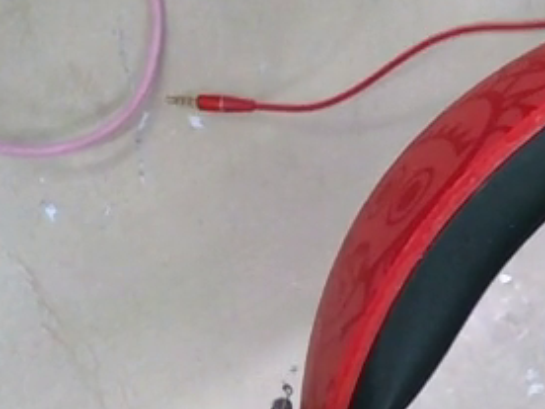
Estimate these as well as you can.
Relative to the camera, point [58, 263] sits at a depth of 371 millimeters.
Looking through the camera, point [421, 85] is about 400 millimeters away.
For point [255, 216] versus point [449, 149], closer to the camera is point [449, 149].
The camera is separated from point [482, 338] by 406 millimeters.
